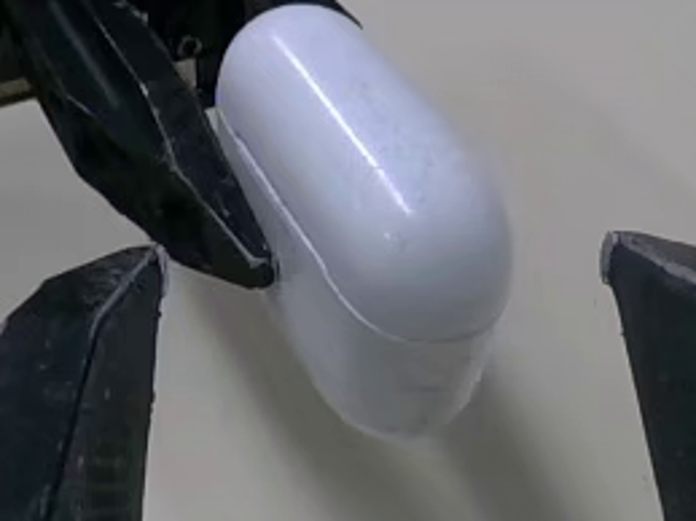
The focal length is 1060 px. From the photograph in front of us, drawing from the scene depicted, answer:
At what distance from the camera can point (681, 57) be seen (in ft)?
1.152

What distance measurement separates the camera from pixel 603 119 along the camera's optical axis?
1.093ft

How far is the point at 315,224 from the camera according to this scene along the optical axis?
0.121 metres

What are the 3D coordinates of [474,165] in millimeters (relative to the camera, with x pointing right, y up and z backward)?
(14, 11, -119)

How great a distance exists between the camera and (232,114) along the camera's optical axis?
0.150 m

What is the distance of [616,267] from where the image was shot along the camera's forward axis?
0.102 meters

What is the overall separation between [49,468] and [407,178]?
58 mm

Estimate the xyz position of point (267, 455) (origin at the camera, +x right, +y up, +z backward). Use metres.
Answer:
(-0.020, -0.047, -0.263)

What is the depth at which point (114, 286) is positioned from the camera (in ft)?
0.283

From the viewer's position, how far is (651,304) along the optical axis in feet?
0.311

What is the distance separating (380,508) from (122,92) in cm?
13.3

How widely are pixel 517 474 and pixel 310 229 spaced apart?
14.9 centimetres

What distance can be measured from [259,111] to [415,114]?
0.082ft

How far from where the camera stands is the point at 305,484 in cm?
25.7

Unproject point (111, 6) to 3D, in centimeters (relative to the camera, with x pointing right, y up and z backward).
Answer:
(-3.9, 4.2, -16.9)

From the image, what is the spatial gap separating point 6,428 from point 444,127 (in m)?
0.072

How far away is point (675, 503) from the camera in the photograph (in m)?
0.090
